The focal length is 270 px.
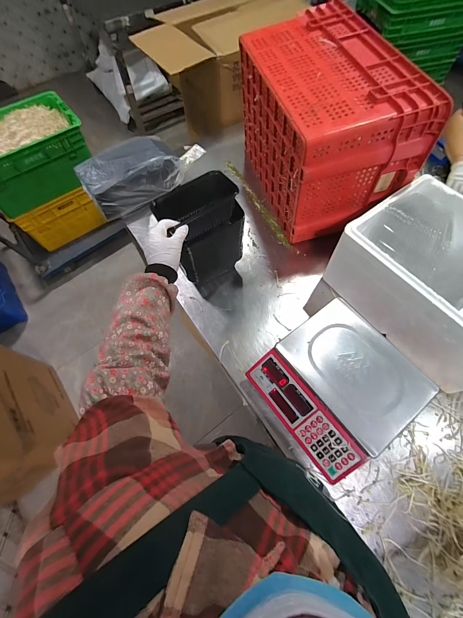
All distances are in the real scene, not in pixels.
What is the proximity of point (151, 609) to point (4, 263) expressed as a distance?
2.37 metres

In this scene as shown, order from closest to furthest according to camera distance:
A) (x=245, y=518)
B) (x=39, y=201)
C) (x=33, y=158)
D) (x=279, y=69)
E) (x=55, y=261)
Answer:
(x=245, y=518) < (x=279, y=69) < (x=33, y=158) < (x=39, y=201) < (x=55, y=261)

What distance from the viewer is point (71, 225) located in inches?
68.74

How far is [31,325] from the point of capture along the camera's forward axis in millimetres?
1716

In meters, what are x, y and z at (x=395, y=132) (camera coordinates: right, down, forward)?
(0.364, -0.393, 0.600)

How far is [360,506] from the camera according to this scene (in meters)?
0.59

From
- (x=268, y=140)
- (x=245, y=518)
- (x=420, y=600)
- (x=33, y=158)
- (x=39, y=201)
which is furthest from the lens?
(x=39, y=201)

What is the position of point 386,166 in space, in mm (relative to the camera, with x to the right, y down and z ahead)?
(382, -353, 667)

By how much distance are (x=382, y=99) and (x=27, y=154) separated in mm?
1565

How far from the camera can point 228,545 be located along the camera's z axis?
193mm

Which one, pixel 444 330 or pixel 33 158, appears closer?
pixel 444 330

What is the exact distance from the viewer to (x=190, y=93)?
1262mm

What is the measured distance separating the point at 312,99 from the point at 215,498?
2.623 ft

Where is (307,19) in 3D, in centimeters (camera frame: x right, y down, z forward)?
(22.0, -83.3, 77.9)

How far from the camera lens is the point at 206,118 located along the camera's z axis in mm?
1234

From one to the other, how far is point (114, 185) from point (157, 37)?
664mm

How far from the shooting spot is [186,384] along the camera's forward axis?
4.878ft

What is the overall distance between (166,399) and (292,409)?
3.374 feet

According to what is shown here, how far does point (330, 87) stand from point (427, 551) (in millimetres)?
1040

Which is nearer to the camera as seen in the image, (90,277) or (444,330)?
(444,330)

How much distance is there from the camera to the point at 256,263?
881mm

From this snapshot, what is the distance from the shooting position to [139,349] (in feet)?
1.36

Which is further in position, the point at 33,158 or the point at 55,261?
the point at 55,261
